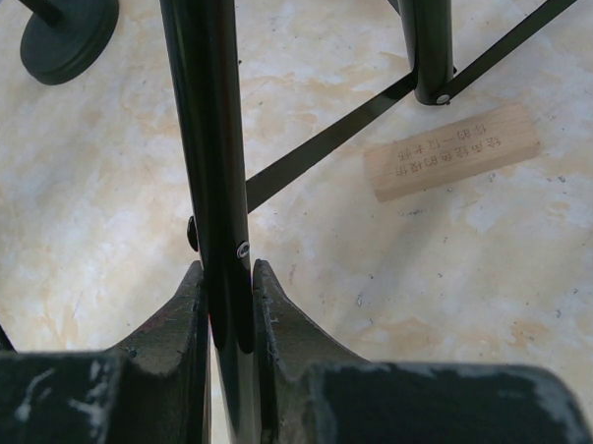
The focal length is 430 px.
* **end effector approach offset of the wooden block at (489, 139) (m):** 0.071
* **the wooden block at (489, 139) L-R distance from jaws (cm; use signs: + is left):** -11.6
